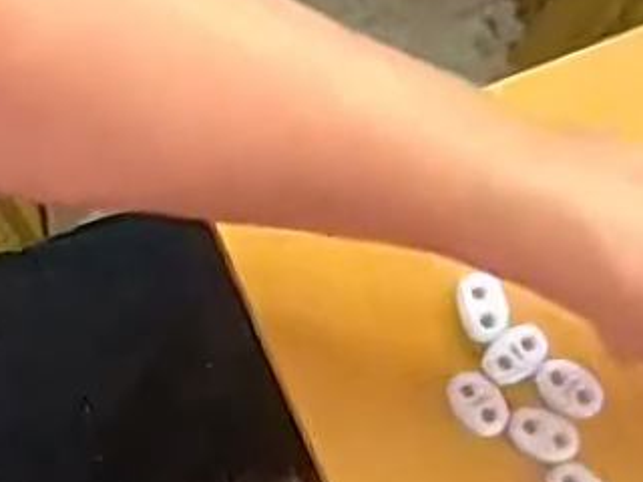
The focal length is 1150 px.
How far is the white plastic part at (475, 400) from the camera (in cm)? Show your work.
Opposite edges: (478, 371), (479, 436)
Real size ≈ 2.1 cm
Size in the image = √((479 - 478)² + (436 - 371)²) = 65 px
Depth = focal length × real size / size in the image = 1150 × 2.1 / 65 = 37.2 cm
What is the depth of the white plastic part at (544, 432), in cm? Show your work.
Opposite edges: (507, 436), (580, 436)
Real size ≈ 2.4 cm
Size in the image = 580 - 507 = 73 px
Depth = focal length × real size / size in the image = 1150 × 2.4 / 73 = 37.8 cm
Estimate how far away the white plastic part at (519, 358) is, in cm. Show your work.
Opposite edges: (491, 380), (541, 330)
Real size ≈ 2.3 cm
Size in the image = √((541 - 491)² + (380 - 330)²) = 71 px
Depth = focal length × real size / size in the image = 1150 × 2.3 / 71 = 37.3 cm
